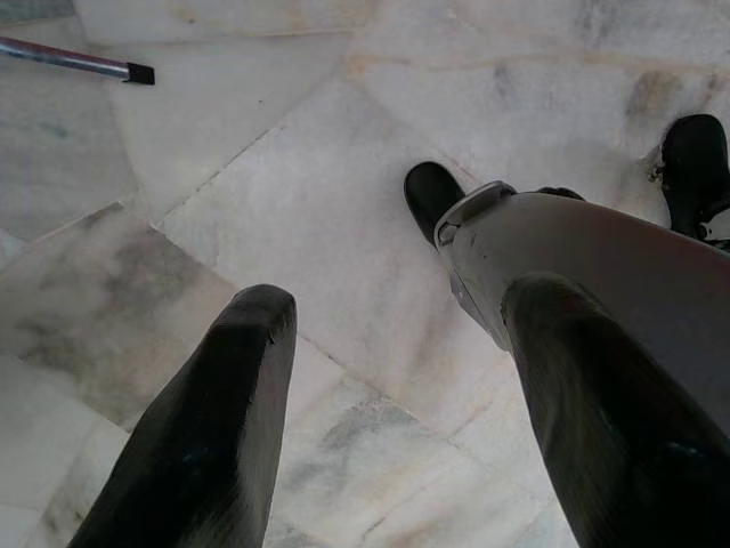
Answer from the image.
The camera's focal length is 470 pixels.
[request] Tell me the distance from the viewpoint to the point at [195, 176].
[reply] Estimated at 62.5 centimetres.
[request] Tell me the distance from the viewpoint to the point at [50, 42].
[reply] Estimated at 59.6 centimetres.
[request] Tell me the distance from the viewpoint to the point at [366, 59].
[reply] Estimated at 58.8 centimetres.
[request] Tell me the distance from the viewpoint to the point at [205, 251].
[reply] Estimated at 64.8 centimetres.
